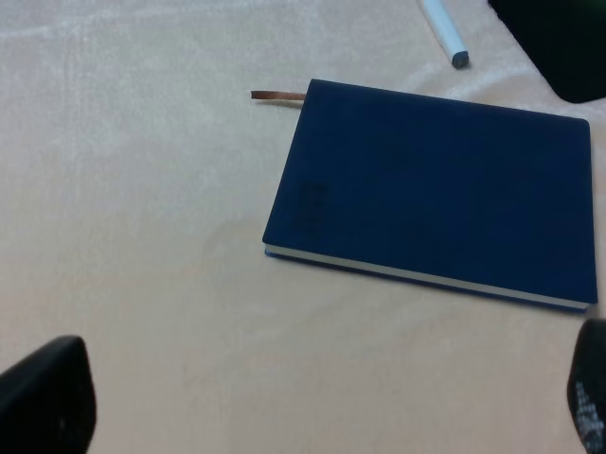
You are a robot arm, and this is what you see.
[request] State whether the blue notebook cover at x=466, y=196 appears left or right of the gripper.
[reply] Right
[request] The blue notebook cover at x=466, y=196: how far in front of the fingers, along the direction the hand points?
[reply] ~26.0 cm
